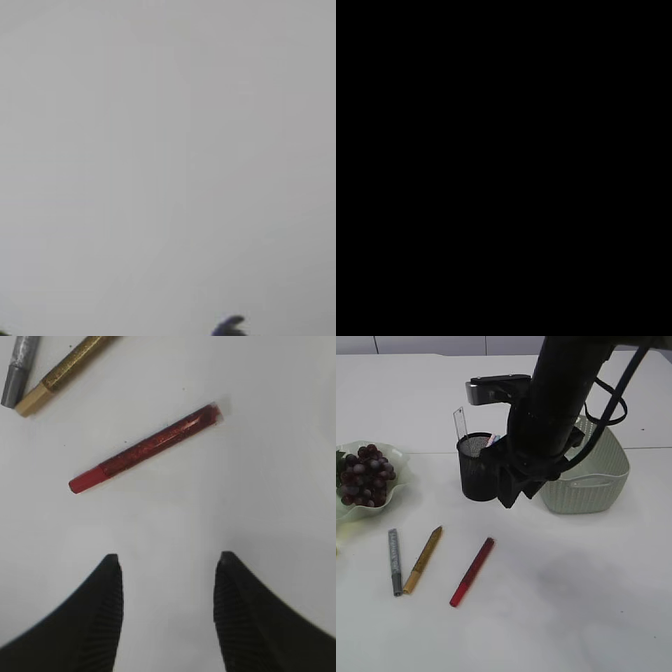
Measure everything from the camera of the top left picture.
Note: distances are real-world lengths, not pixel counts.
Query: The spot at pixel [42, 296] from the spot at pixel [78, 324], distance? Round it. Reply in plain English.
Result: Just about 2 cm.
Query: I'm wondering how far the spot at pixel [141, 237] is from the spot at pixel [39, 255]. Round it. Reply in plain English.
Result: ~5 cm
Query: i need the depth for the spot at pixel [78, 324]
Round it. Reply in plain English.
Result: Roughly 35 cm from the viewpoint.
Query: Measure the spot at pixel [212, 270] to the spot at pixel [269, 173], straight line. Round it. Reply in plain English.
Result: Estimated: 5 cm.
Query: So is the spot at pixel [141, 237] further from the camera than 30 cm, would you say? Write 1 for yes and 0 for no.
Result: 1
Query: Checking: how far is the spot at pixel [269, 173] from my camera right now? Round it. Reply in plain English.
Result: 36 cm or so.
